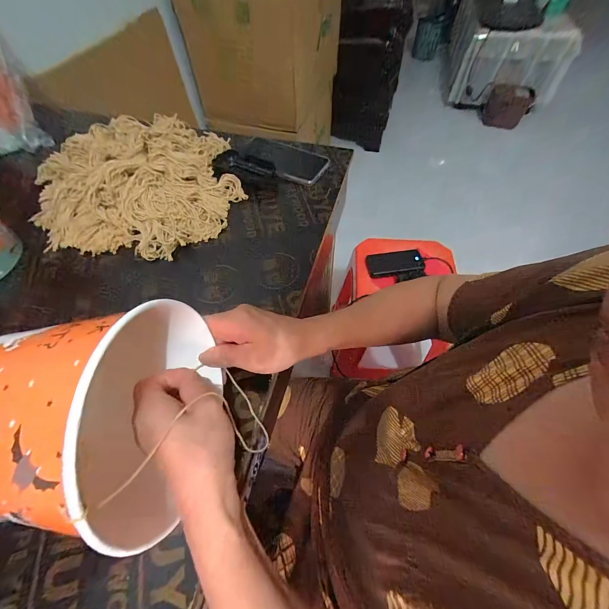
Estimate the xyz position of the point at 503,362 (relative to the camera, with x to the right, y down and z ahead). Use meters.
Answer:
(0.156, 0.046, 0.220)

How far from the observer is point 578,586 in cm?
11.7

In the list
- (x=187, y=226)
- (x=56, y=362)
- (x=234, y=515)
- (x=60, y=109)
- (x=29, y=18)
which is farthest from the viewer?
(x=60, y=109)

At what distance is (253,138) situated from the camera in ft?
1.755

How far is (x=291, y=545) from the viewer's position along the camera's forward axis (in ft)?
1.478

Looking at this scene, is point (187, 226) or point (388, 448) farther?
point (187, 226)

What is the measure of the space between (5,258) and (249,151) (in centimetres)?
39.7

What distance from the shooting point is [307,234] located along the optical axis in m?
0.431

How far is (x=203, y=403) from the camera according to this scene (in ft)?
0.742

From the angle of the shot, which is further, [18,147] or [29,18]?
[18,147]

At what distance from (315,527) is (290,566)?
66 millimetres

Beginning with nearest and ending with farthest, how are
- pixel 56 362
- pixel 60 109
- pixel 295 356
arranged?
pixel 56 362 < pixel 295 356 < pixel 60 109

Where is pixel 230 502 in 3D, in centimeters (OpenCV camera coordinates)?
(-5.2, 13.7, 19.5)

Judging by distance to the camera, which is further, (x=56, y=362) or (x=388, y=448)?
(x=388, y=448)

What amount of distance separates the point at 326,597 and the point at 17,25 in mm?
1005

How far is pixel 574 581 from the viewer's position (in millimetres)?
119

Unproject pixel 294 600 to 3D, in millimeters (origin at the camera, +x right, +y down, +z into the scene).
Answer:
(-8, 218, 207)

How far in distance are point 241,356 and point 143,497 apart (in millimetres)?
127

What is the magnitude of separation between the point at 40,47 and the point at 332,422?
0.849m

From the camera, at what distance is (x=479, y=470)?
179mm

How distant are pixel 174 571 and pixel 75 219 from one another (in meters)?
0.456

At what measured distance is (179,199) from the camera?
16.35 inches

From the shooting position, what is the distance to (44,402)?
0.487 feet
